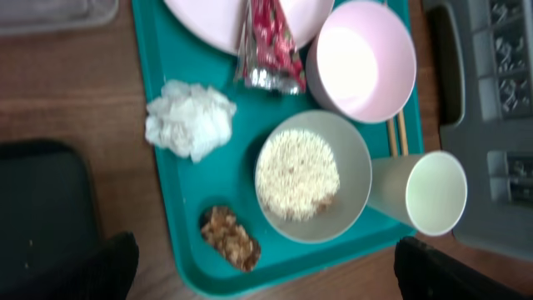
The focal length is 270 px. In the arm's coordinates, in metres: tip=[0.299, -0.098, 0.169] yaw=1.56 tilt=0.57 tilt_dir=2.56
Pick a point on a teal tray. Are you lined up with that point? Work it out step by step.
Teal tray: at (208, 183)
Where the gripper would land: (206, 187)
Error right in the picture ~ 0.002 m
Error up in the picture ~ 0.004 m
Picture right, in the arm's axes = (cos(yaw), sin(yaw)) = (cos(1.56), sin(1.56)) = (0.011, 1.000)
Picture up, in the arm's axes = (-sin(yaw), cos(yaw)) = (-1.000, 0.011)
Move = error right * picture right + error up * picture up = 0.002 * (0.011, 1.000) + 0.004 * (-1.000, 0.011) = (-0.004, 0.002) m
New position = tip + move = (0.299, -0.098) + (-0.004, 0.002) = (0.295, -0.096) m
Length of the move = sqrt((-0.004)**2 + 0.002**2) = 0.004 m
Lined up (within 0.02 m)? 0.004 < 0.02, so yes
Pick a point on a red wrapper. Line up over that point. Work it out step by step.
Red wrapper: at (271, 67)
Where the gripper would land: (206, 187)
Error right in the picture ~ 0.048 m
Error up in the picture ~ 0.109 m
Picture right, in the arm's axes = (cos(yaw), sin(yaw)) = (cos(1.56), sin(1.56)) = (0.011, 1.000)
Picture up, in the arm's axes = (-sin(yaw), cos(yaw)) = (-1.000, 0.011)
Move = error right * picture right + error up * picture up = 0.048 * (0.011, 1.000) + 0.109 * (-1.000, 0.011) = (-0.108, 0.049) m
New position = tip + move = (0.299, -0.098) + (-0.108, 0.049) = (0.191, -0.049) m
Length of the move = sqrt((-0.108)**2 + 0.049**2) = 0.119 m
Lined up before the move (within 0.02 m)? 0.119 >= 0.02, so no
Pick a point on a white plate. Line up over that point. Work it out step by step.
White plate: at (210, 17)
Where the gripper would land: (206, 187)
Error right in the picture ~ 0.000 m
Error up in the picture ~ 0.164 m
Picture right, in the arm's axes = (cos(yaw), sin(yaw)) = (cos(1.56), sin(1.56)) = (0.011, 1.000)
Picture up, in the arm's axes = (-sin(yaw), cos(yaw)) = (-1.000, 0.011)
Move = error right * picture right + error up * picture up = 0.000 * (0.011, 1.000) + 0.164 * (-1.000, 0.011) = (-0.164, 0.002) m
New position = tip + move = (0.299, -0.098) + (-0.164, 0.002) = (0.135, -0.096) m
Length of the move = sqrt((-0.164)**2 + 0.002**2) = 0.164 m
Lined up before the move (within 0.02 m)? 0.164 >= 0.02, so no
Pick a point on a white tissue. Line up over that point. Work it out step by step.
White tissue: at (191, 112)
Where the gripper would land: (206, 187)
Error right in the picture ~ -0.017 m
Error up in the picture ~ 0.067 m
Picture right, in the arm's axes = (cos(yaw), sin(yaw)) = (cos(1.56), sin(1.56)) = (0.011, 1.000)
Picture up, in the arm's axes = (-sin(yaw), cos(yaw)) = (-1.000, 0.011)
Move = error right * picture right + error up * picture up = -0.017 * (0.011, 1.000) + 0.067 * (-1.000, 0.011) = (-0.067, -0.016) m
New position = tip + move = (0.299, -0.098) + (-0.067, -0.016) = (0.232, -0.114) m
Length of the move = sqrt((-0.067)**2 + (-0.016)**2) = 0.069 m
Lined up before the move (within 0.02 m)? 0.069 >= 0.02, so no
